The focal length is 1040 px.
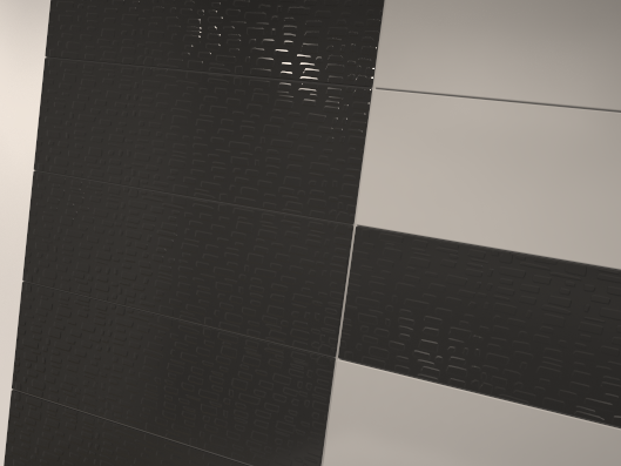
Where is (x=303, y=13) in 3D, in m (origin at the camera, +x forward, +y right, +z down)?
(2.19, -0.02, -0.46)

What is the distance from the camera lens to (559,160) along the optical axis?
1940mm

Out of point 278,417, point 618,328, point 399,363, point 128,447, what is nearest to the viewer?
point 618,328

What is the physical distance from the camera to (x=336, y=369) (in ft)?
7.13

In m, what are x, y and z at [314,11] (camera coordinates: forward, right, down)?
(2.18, 0.01, -0.46)

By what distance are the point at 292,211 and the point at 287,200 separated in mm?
29

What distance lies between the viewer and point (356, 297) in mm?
2140

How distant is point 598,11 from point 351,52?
492 mm

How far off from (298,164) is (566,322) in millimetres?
639

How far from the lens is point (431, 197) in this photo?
6.76ft

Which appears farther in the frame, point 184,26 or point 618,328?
point 184,26

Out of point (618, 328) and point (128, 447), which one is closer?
point (618, 328)

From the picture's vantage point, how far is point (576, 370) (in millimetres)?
1931

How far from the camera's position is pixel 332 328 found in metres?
2.17

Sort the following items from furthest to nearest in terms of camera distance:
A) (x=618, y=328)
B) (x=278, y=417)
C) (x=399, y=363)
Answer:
(x=278, y=417) → (x=399, y=363) → (x=618, y=328)

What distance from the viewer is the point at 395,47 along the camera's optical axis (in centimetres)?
209

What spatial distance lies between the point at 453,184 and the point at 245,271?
0.51 m

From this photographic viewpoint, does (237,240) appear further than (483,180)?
Yes

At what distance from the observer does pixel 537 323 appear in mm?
1964

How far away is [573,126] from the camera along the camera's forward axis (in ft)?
6.32

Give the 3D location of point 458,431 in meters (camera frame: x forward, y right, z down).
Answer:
(2.04, 0.29, 0.39)

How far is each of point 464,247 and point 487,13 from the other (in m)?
0.45

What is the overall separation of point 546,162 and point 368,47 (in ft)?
1.43
